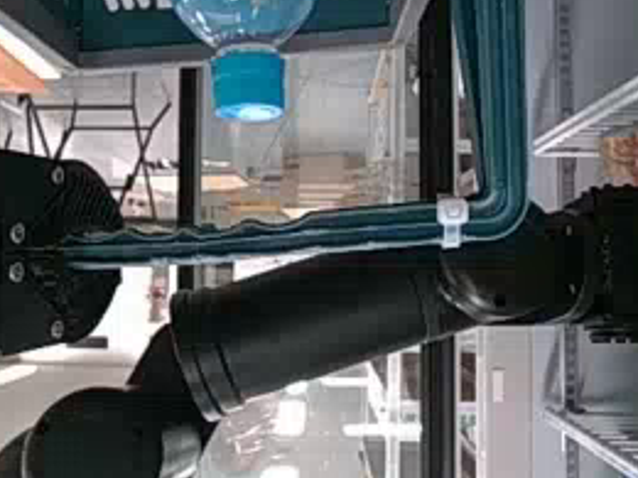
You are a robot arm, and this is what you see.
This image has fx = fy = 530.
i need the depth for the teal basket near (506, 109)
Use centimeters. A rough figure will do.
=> 19
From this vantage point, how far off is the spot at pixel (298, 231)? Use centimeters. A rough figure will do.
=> 19
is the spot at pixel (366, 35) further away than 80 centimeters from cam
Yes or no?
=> No.
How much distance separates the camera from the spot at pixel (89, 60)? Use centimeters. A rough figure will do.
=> 36
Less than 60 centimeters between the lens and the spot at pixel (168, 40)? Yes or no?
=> Yes.
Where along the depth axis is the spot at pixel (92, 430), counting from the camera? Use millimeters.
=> 287
